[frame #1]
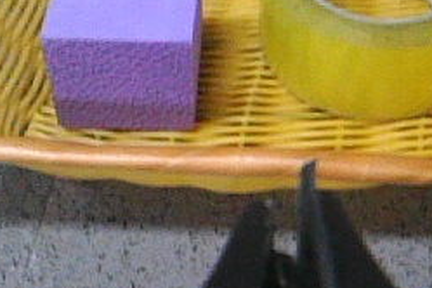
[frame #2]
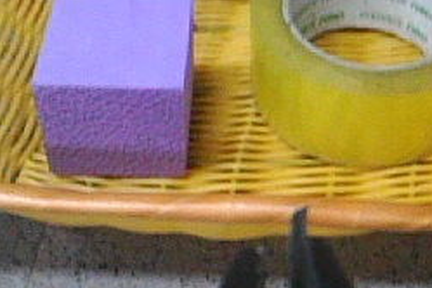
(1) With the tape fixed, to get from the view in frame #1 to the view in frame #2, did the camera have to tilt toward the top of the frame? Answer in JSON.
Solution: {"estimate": "yes"}
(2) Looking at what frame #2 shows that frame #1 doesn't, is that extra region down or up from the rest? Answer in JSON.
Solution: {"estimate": "up"}
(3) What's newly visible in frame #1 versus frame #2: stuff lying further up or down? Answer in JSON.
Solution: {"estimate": "down"}
